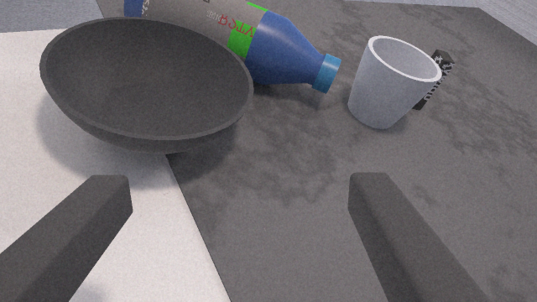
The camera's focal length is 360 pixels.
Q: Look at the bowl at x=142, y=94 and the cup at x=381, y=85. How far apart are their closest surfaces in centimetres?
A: 10 centimetres
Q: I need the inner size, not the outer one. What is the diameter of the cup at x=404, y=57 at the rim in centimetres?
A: 6 centimetres
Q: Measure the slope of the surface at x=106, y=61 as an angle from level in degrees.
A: 50°
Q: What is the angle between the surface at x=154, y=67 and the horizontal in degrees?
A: 44°
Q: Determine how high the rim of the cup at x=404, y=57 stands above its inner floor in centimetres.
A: 5 centimetres
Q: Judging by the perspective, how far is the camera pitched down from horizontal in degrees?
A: 43°
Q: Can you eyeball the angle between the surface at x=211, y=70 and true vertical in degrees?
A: 34°
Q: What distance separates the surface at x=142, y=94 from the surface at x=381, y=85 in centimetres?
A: 18 centimetres
